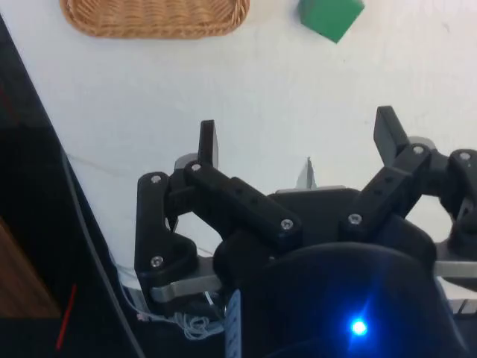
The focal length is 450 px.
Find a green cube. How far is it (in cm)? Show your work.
Pixel: (330, 18)
Opposite edges: (301, 21), (353, 21)
Size in the image = 353 - 301 = 52 px
Actual size ≈ 5.7 cm
Distance = focal length · actual size / size in the image = 450 · 5.7 / 52 = 49.3 cm
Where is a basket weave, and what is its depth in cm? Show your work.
Pixel: (130, 19)
Opposite edges: (68, 19), (243, 19)
Size in the image = 243 - 68 = 175 px
Actual size ≈ 18.3 cm
Distance = focal length · actual size / size in the image = 450 · 18.3 / 175 = 47.1 cm
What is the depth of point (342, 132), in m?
0.68
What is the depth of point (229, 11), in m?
0.49
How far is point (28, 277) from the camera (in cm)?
97.6
